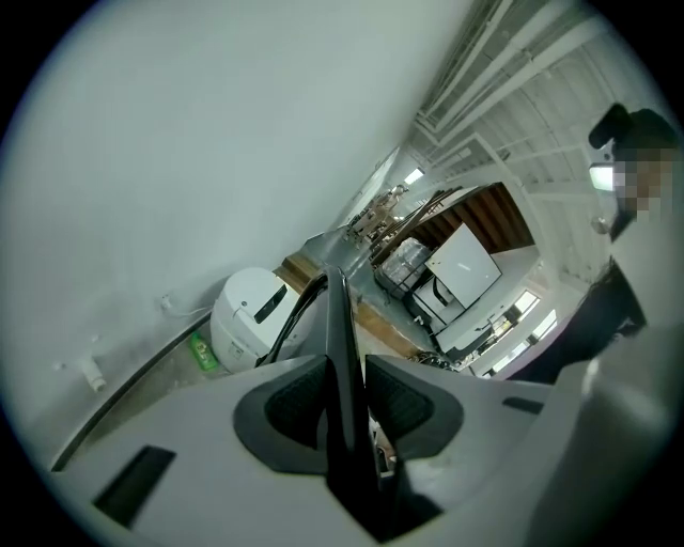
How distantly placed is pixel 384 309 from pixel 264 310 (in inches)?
75.67

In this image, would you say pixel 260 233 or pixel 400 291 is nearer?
pixel 260 233

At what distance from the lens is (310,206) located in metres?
1.247

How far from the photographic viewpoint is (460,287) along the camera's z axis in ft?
7.740

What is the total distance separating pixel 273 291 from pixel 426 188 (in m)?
4.588

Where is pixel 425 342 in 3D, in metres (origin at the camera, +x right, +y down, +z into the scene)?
(1.344, 1.122, 2.411)

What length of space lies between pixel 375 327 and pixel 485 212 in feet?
8.624

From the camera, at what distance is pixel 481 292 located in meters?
2.299

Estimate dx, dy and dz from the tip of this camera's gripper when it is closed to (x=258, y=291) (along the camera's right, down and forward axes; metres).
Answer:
(-0.399, 0.019, 0.565)

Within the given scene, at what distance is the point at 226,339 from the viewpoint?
577mm

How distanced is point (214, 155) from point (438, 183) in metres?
3.975

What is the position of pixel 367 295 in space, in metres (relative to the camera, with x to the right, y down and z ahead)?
(0.315, 0.290, 2.272)

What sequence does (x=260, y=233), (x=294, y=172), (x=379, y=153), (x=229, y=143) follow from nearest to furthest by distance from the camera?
(x=229, y=143) → (x=294, y=172) → (x=260, y=233) → (x=379, y=153)

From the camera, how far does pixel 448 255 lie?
88.46 inches

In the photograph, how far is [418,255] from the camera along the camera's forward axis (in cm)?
277.0

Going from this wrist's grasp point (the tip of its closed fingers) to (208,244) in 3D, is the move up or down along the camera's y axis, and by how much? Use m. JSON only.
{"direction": "up", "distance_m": 0.170}

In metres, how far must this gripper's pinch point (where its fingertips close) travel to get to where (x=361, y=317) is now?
2.043

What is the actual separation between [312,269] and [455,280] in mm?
2239

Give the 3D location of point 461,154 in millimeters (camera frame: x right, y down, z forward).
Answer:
(1591, -1660, 1616)

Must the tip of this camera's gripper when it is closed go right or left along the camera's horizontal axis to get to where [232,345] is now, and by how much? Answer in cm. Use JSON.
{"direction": "left", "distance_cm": 48.8}

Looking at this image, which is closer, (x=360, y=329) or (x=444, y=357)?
(x=360, y=329)

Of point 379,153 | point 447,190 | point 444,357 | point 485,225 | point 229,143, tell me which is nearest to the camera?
point 229,143

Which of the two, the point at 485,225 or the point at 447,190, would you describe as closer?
the point at 485,225

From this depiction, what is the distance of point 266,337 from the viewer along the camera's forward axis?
1.899 ft

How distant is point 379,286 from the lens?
9.708ft

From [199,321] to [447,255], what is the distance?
9.594 feet

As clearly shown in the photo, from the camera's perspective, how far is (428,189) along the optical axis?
370.4 centimetres
